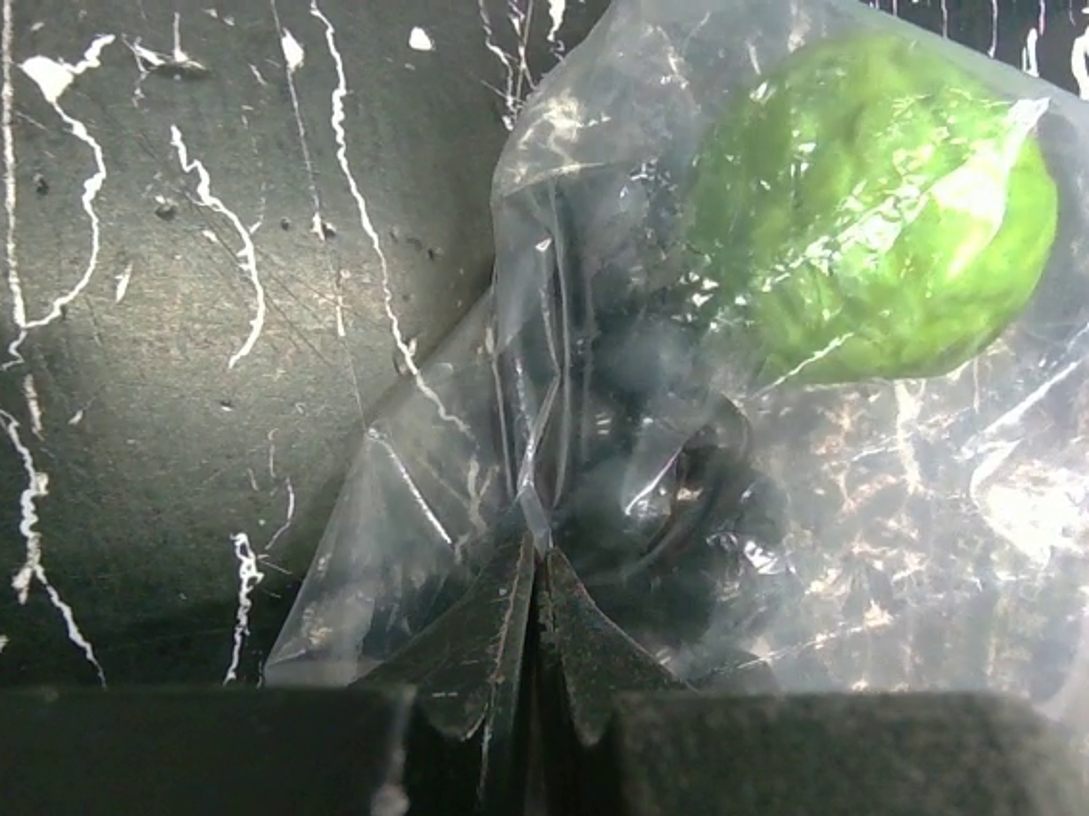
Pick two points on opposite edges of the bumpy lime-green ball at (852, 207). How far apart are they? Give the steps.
True size: about 7.6 cm
Endpoints: (690, 219), (1054, 194)
Size in pixels = sqrt((1054 - 690)^2 + (219 - 194)^2) = 365 px
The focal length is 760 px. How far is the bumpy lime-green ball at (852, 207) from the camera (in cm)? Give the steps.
Depth = focal length * true size / size in pixels = 760 * 7.6 / 365 = 15.8 cm
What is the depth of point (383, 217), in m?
0.147
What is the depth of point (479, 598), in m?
0.111
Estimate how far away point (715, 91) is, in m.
0.162
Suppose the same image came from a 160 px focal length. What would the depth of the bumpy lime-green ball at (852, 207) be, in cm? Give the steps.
Depth = focal length * true size / size in pixels = 160 * 7.6 / 365 = 3.3 cm
